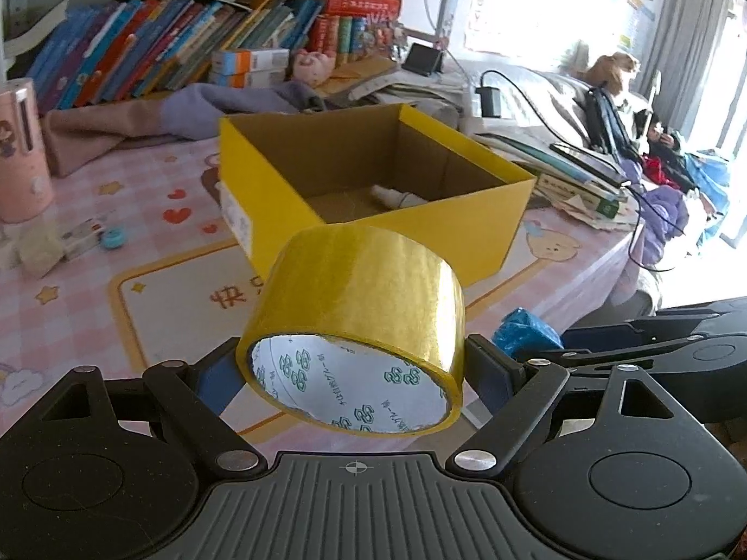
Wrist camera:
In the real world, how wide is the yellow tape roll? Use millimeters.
Roughly 65 millimetres.

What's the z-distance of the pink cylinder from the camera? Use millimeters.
Somewhere near 375 millimetres.

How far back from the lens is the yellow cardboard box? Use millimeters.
It's roughly 300 millimetres from the lens.

